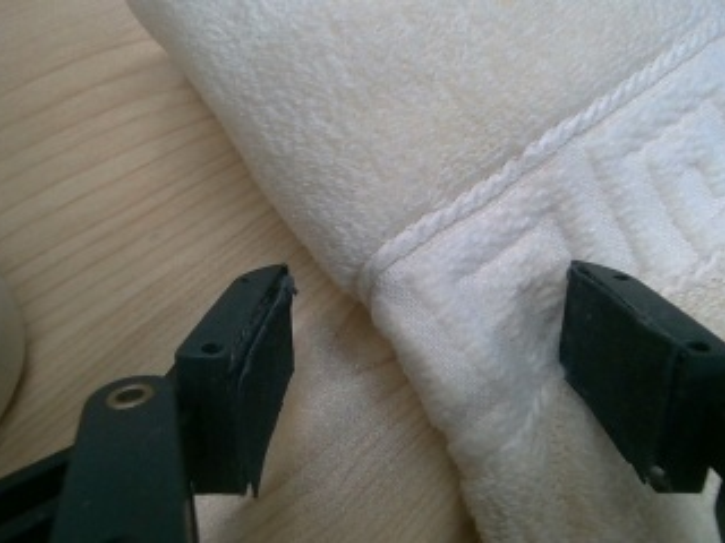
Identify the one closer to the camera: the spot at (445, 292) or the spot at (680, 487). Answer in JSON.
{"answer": "spot at (680, 487)"}

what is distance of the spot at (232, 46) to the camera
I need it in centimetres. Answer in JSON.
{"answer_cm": 9.7}

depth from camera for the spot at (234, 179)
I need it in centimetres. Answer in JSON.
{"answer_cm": 14.1}

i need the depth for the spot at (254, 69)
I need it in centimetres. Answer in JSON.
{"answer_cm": 9.7}

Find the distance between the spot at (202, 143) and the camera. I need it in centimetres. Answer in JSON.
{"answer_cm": 14.6}

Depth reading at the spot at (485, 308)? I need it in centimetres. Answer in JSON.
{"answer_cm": 9.2}

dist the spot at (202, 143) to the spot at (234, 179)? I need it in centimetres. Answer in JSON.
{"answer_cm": 1.7}

